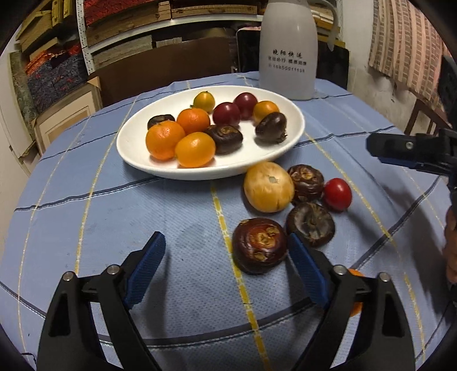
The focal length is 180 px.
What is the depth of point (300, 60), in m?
0.265
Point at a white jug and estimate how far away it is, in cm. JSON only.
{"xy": [288, 53], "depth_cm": 26.1}
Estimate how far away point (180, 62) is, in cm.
82.6
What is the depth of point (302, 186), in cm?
14.6
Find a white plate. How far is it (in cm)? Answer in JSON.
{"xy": [130, 144], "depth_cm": 20.6}
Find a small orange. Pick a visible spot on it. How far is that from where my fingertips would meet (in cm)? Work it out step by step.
Where the fingertips would meet: at (225, 233), depth ≈ 13.1 cm
Small orange: at (196, 149), depth ≈ 16.2 cm
Ahead = object depth - fingertip depth = 16.2 - 13.1 = 3.1 cm
Right of the fingertips ≈ -2.8 cm
Down from the fingertips ≈ -7.1 cm
Straight-line distance = sqrt(ahead^2 + right^2 + down^2) = sqrt(3.1^2 + (-2.8)^2 + (-7.1)^2) = 8.2 cm
